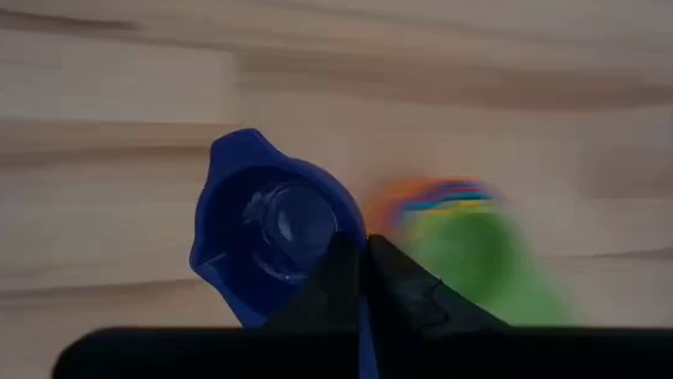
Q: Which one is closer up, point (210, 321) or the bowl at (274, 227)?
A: bowl at (274, 227)
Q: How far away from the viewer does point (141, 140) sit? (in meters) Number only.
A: 0.216
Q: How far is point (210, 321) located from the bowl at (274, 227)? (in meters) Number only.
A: 0.140
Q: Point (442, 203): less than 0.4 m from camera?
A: yes
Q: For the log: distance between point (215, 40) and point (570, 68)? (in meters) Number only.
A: 0.250
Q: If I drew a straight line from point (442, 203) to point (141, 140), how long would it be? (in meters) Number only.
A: 0.171
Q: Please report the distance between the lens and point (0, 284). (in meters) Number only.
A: 0.207
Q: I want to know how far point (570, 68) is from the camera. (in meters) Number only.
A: 0.282
